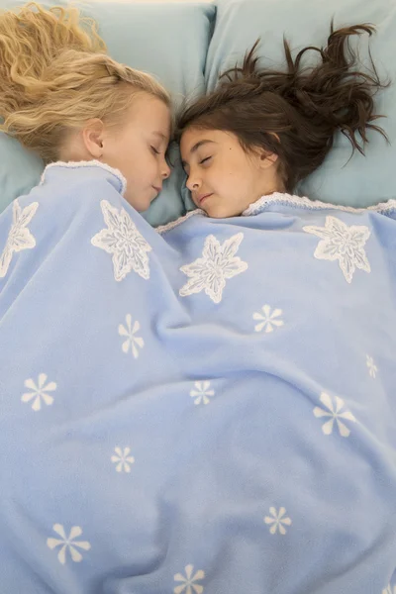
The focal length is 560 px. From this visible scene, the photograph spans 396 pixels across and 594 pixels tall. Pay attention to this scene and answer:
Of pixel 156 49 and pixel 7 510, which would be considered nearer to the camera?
pixel 7 510

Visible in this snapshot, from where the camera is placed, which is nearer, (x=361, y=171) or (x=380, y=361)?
(x=380, y=361)

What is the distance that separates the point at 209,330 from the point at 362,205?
1.79 ft

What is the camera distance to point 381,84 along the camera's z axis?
1314mm

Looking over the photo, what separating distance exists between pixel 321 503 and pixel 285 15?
1.16 m

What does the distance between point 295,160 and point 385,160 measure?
0.68ft

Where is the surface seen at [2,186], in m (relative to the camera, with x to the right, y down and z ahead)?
(-0.44, -0.25, 1.26)

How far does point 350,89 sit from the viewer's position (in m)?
1.30

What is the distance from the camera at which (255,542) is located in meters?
0.86

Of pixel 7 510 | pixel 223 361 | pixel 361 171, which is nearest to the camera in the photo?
pixel 7 510

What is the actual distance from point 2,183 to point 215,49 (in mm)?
663

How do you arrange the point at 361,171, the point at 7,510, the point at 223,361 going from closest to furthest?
the point at 7,510, the point at 223,361, the point at 361,171

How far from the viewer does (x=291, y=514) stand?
0.87 m

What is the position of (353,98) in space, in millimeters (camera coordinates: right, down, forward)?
(362, -461, 1304)

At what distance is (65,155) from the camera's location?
1.31 metres

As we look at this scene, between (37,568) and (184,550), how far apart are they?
0.21 m

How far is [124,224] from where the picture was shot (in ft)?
3.58

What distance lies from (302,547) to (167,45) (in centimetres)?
123

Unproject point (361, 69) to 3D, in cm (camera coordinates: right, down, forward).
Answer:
(39, -54, 133)

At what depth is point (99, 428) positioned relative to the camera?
2.95 ft

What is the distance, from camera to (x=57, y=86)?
1282mm

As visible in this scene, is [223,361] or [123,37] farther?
[123,37]

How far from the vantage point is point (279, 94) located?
1.35 metres
